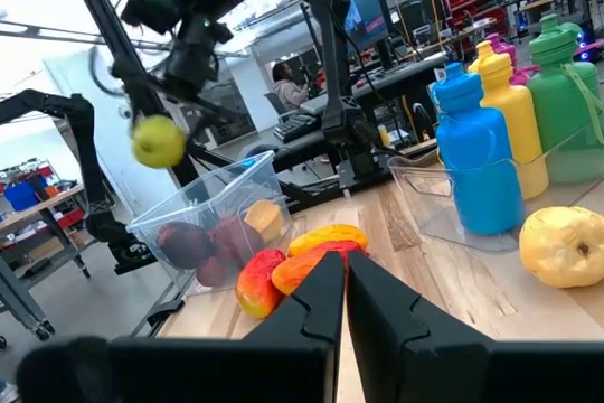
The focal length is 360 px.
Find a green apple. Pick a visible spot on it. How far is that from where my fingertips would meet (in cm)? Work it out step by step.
Where the fingertips would meet: at (343, 265), depth ≈ 10.9 cm
Green apple: at (160, 142), depth ≈ 56.7 cm
Ahead = object depth − fingertip depth = 56.7 − 10.9 = 45.8 cm
Right of the fingertips ≈ -24.4 cm
Down from the fingertips ≈ -11.4 cm
Straight-line distance = √(ahead² + right² + down²) = √(45.8² + (-24.4)² + (-11.4)²) = 53.1 cm
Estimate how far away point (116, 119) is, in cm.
392.3
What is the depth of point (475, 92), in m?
0.358
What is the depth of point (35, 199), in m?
3.549
